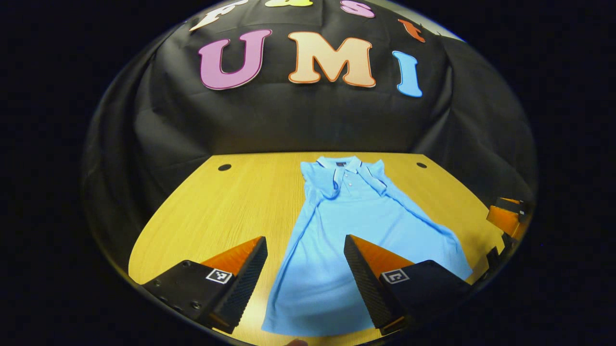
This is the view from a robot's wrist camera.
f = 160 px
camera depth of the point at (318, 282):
19 centimetres
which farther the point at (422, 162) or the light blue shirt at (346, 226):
The point at (422, 162)
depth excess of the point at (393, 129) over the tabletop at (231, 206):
25 centimetres
